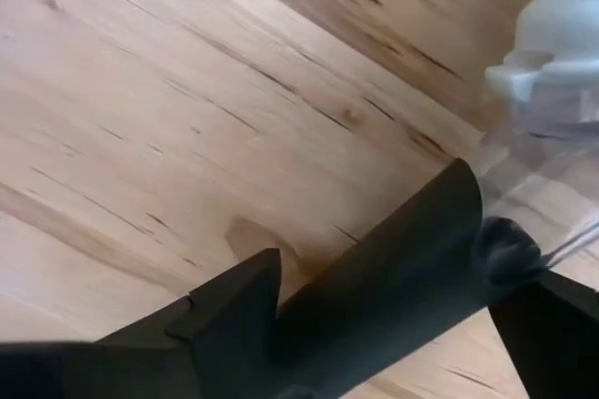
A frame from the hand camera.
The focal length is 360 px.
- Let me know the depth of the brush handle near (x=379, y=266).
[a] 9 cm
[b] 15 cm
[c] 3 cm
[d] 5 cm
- a
